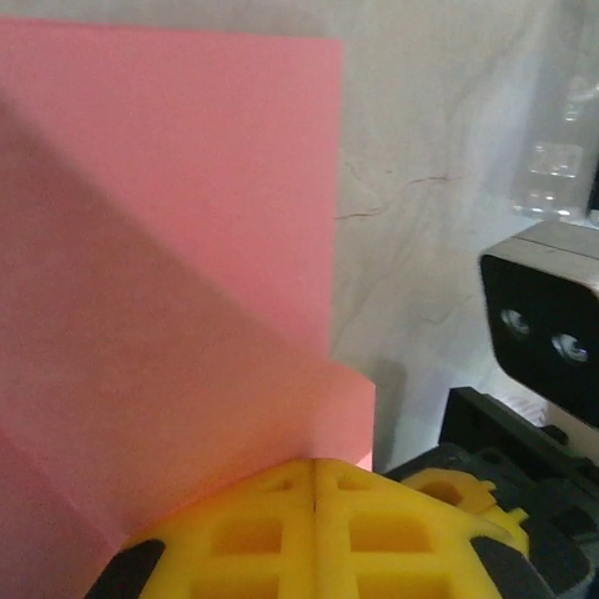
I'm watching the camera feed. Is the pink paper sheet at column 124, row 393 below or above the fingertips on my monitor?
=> Above.
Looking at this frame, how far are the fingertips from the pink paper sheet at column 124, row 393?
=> 1.7 inches.
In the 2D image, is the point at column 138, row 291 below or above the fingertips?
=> Above.
